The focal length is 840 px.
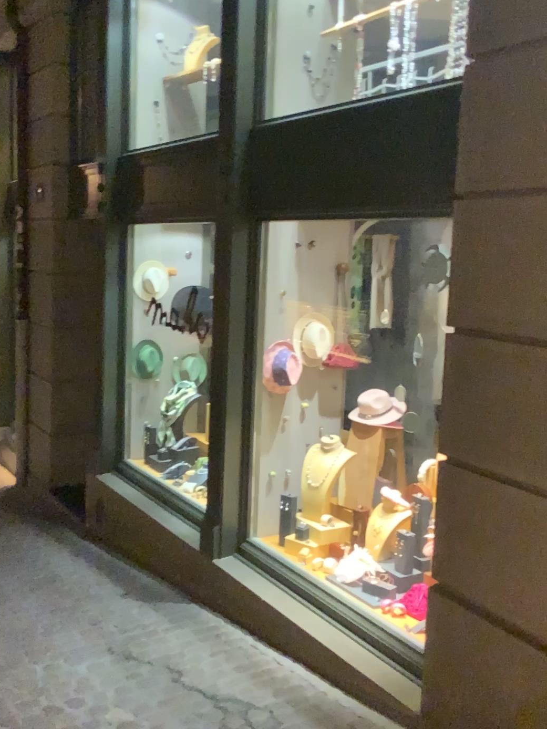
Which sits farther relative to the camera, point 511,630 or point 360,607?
point 360,607

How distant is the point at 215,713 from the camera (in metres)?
3.42

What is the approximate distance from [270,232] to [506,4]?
2.15 meters

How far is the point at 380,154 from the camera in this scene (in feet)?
11.6

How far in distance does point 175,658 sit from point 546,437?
218 centimetres

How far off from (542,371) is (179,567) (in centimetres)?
287

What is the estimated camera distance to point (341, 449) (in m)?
4.75

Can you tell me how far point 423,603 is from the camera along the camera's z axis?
3663mm

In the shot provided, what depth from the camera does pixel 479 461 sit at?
9.53 ft

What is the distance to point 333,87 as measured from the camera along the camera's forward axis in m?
4.72

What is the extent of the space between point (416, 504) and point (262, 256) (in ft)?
5.19

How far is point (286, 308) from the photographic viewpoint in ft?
15.7

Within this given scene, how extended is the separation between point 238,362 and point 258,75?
155cm

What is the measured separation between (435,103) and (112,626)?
9.80ft

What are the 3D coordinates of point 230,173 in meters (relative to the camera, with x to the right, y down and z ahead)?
(-0.23, -1.01, 4.42)

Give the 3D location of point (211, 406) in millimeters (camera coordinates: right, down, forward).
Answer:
(-346, 231, 4652)

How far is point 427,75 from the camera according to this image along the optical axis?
147 inches

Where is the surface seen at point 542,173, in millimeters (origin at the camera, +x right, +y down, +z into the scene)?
(836, -594, 2592)

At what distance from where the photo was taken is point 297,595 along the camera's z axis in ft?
13.8
